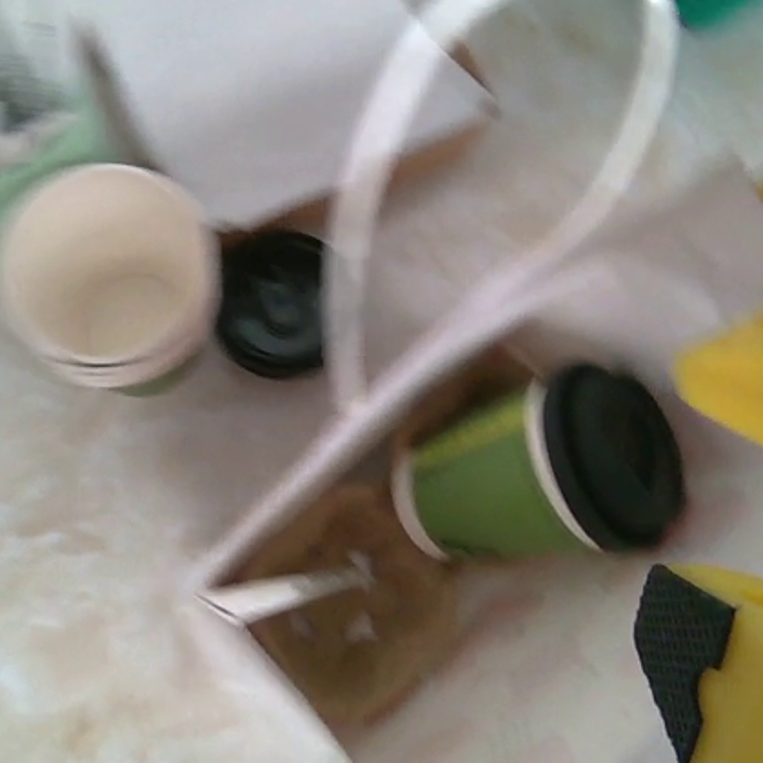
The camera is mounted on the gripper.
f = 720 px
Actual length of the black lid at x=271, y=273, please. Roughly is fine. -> 9 cm or so.
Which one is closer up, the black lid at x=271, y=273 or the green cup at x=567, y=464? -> Should be the green cup.
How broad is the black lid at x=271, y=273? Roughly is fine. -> Maybe 6 cm.
